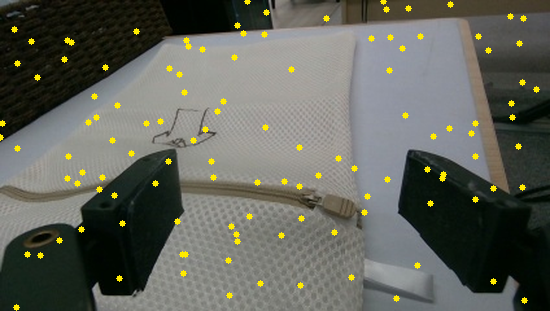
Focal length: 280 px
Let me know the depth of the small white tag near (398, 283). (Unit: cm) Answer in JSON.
{"result_cm": 13.2}
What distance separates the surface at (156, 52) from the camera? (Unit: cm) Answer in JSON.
{"result_cm": 48.8}
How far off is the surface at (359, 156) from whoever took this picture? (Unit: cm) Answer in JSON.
{"result_cm": 20.7}
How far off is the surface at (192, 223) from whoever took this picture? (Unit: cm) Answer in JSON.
{"result_cm": 16.4}
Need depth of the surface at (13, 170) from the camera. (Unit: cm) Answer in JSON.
{"result_cm": 27.7}
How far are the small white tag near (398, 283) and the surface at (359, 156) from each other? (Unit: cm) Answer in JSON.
{"result_cm": 9.5}
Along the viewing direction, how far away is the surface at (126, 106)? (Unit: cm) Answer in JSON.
{"result_cm": 32.5}
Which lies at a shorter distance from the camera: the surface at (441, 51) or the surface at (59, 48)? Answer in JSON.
{"result": "surface at (441, 51)"}
